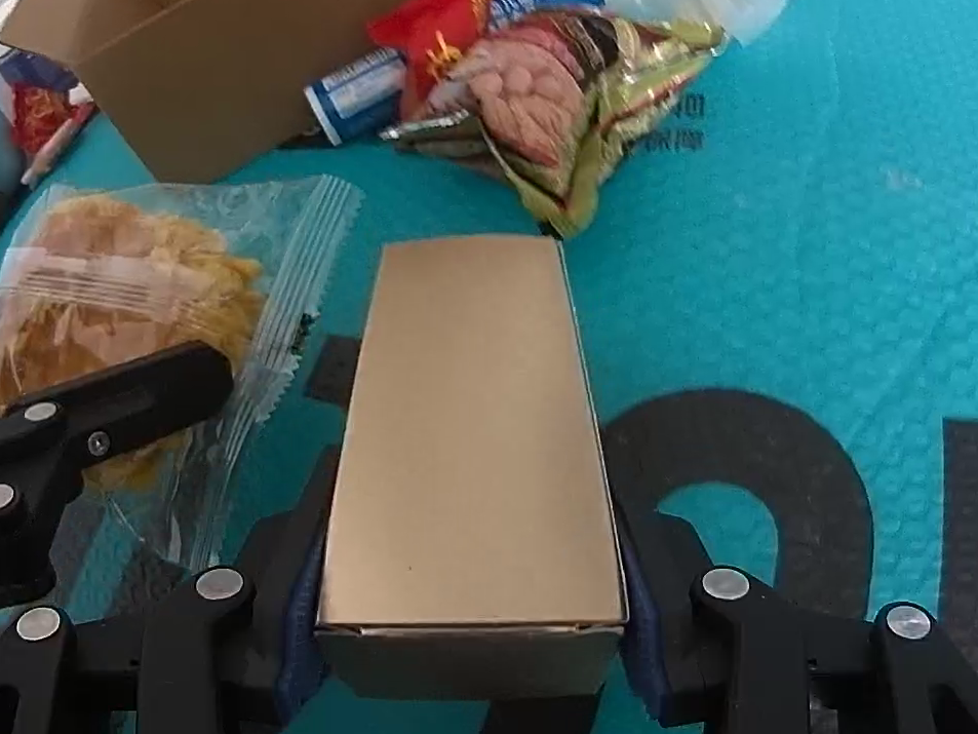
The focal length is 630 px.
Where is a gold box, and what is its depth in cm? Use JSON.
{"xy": [476, 419], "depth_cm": 10.7}
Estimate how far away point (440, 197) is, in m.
0.22
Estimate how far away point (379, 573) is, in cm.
8.2
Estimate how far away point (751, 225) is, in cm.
18.2
